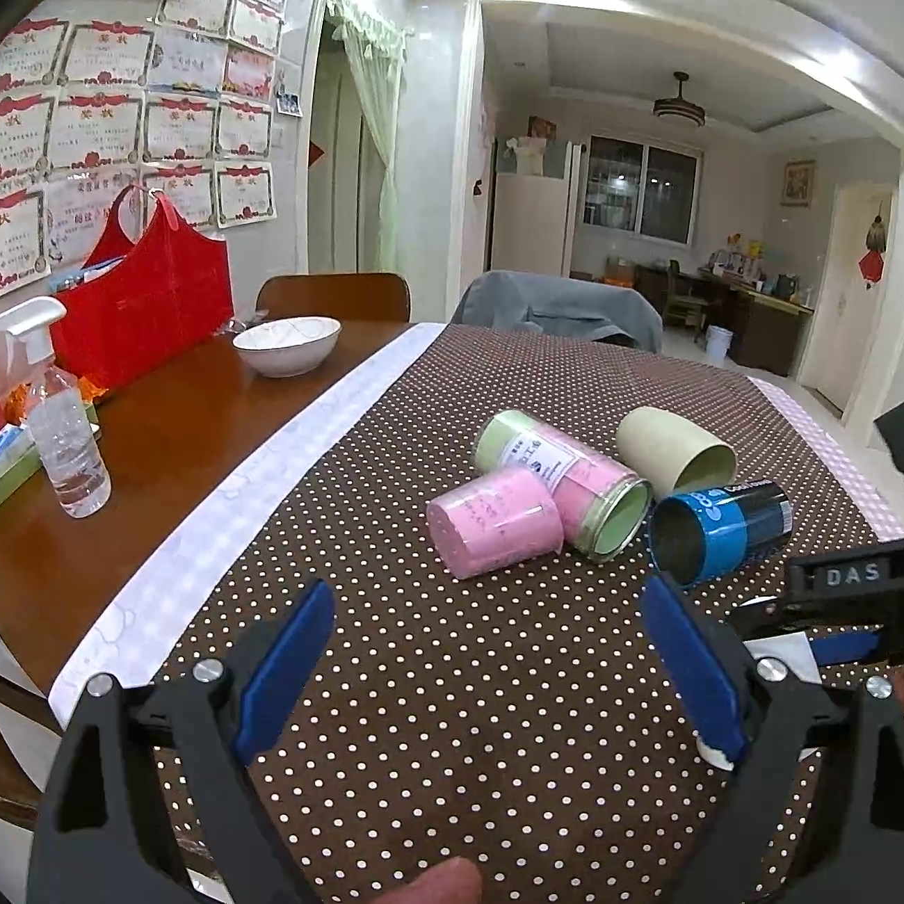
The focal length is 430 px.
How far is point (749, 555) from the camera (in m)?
0.26
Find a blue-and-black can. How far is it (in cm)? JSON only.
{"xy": [705, 532], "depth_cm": 24.4}
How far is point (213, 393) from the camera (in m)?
0.50
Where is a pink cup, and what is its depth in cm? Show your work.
Location: (501, 519)
Edges: (432, 538), (555, 503)
Apparent size = sqrt((555 - 432)**2 + (538 - 503)**2) = 128 px
Real size ~ 8.2 cm
Depth = focal length * real size / apparent size = 430 * 8.2 / 128 = 27.5 cm
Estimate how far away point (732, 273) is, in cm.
399.1
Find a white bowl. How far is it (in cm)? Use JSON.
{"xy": [272, 356], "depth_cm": 51.8}
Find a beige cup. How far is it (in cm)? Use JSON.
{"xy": [674, 453], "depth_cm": 31.7}
